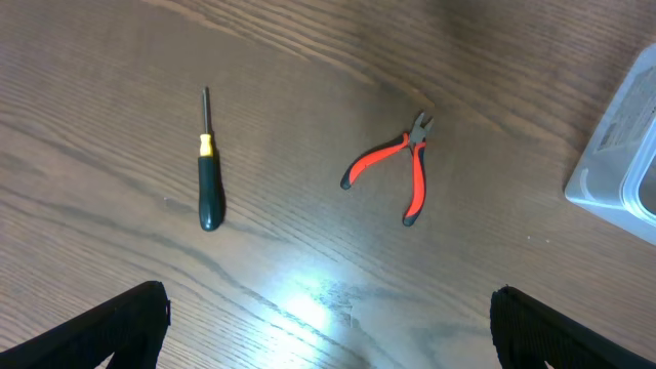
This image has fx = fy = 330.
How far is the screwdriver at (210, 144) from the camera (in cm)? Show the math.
Physical size: about 15.2 cm
Edges: (209, 88), (212, 230)
Size in pixels = sqrt((212 - 209)^2 + (230 - 88)^2) = 142 px
Depth = focal length * physical size / size in pixels = 330 * 15.2 / 142 = 35.3 cm
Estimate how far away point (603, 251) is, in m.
0.312
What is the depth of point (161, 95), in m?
0.364
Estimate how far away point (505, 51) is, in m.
0.326
